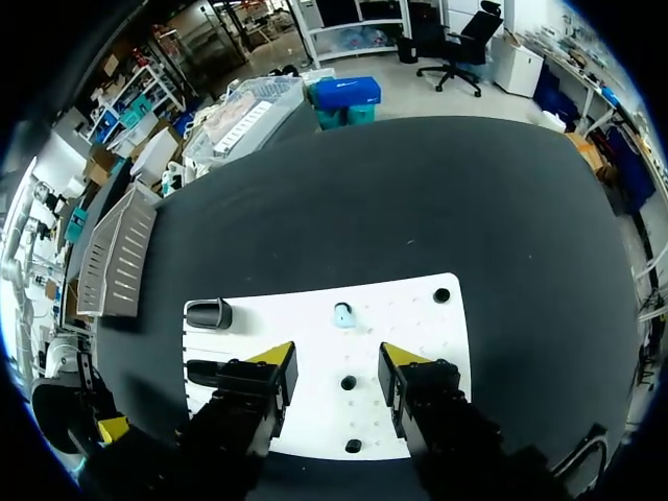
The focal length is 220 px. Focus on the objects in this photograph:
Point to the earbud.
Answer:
[342, 314]

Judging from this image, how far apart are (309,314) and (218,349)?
111 mm

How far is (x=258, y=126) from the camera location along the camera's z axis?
0.445 meters

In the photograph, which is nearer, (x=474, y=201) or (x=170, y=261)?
(x=474, y=201)

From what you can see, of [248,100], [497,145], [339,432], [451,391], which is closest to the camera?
[451,391]

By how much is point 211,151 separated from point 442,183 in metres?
0.746

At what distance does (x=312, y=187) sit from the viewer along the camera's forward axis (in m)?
0.243

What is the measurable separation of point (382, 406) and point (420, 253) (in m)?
0.137

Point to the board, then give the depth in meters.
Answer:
[418,314], 0.166 meters

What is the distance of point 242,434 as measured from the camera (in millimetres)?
48

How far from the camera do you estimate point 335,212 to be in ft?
0.738

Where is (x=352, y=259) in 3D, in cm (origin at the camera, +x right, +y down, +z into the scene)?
(1.3, -0.3, 20.3)

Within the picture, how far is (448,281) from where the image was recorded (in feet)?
0.555

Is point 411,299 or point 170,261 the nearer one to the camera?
point 411,299

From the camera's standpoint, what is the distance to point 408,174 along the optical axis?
0.727 ft

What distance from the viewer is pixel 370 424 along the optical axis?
14.3cm

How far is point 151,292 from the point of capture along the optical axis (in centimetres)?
26.0

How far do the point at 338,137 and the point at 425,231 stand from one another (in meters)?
0.177

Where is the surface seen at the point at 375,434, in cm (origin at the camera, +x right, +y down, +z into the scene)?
(3.0, 14.2, 13.8)
